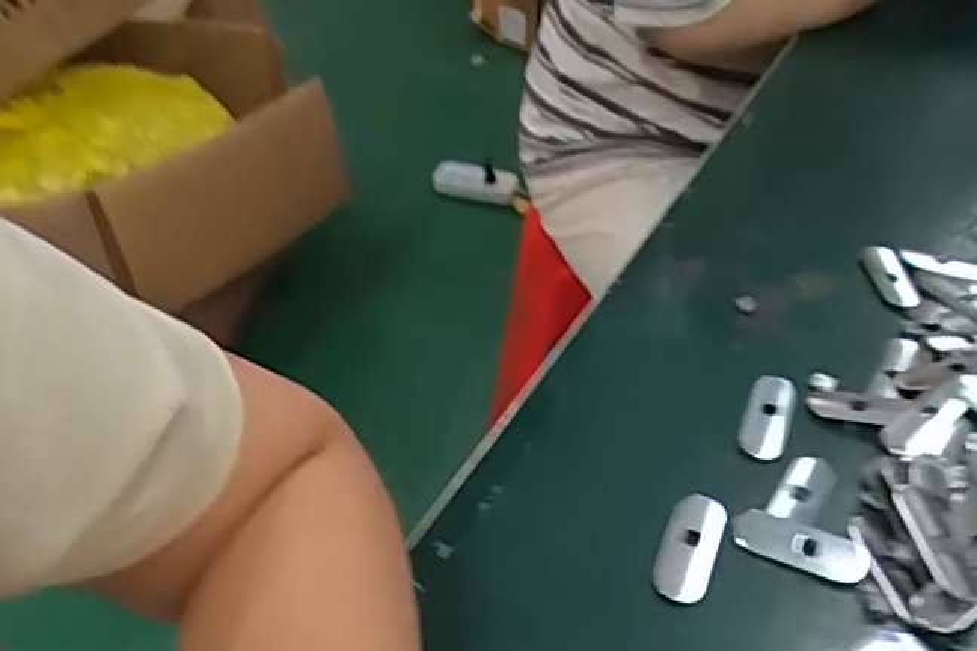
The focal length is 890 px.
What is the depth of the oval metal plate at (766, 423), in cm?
42.3
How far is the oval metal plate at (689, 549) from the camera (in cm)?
36.4
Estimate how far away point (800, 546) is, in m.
0.361
